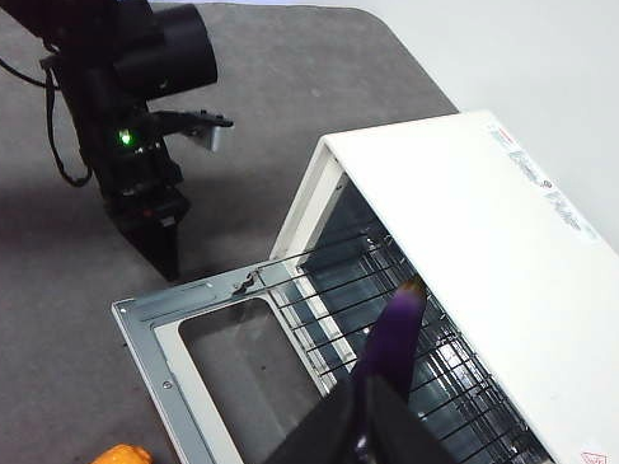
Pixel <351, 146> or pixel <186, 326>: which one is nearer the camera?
Pixel <351, 146>.

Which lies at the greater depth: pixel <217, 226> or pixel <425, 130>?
Pixel <217, 226>.

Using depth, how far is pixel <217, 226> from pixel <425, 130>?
253 mm.

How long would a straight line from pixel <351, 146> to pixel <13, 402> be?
327 mm.

